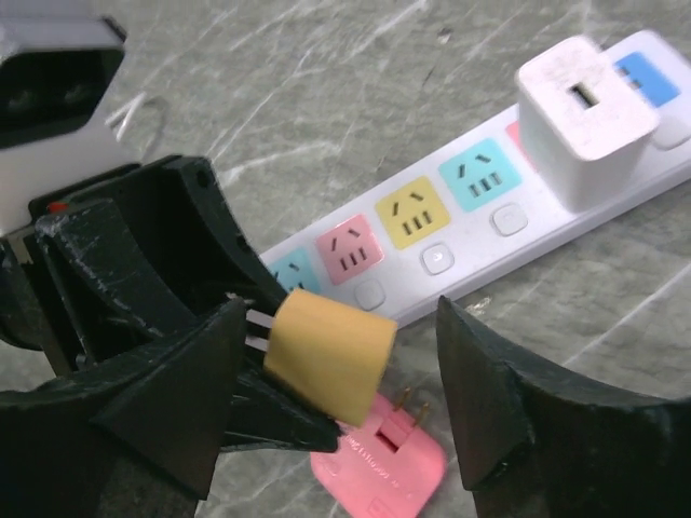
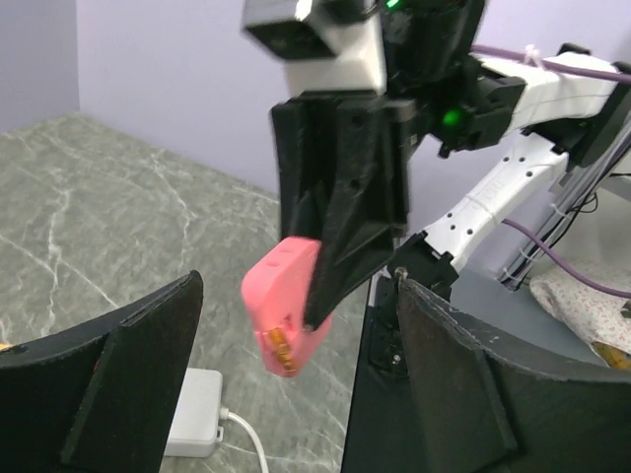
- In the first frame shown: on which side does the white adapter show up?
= right
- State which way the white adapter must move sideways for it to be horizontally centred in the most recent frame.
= right
